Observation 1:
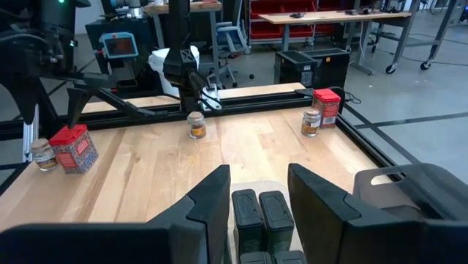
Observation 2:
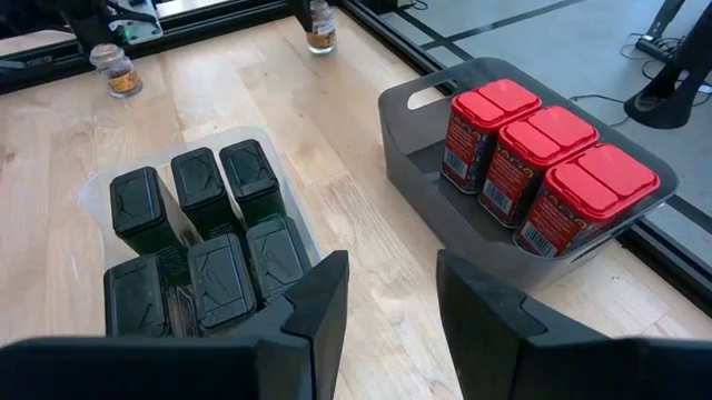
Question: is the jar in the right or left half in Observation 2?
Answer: Left

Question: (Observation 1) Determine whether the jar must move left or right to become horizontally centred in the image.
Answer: Right

